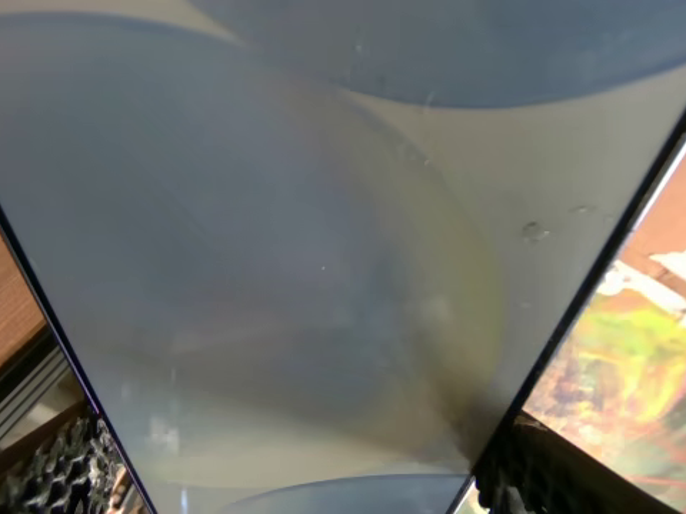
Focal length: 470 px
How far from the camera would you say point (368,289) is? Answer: 6.7 cm
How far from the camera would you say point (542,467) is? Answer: 7.4 cm
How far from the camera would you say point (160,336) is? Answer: 7.0 cm
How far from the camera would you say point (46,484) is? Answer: 6.5 cm
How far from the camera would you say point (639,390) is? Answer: 114.0 cm
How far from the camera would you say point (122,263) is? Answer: 6.3 cm
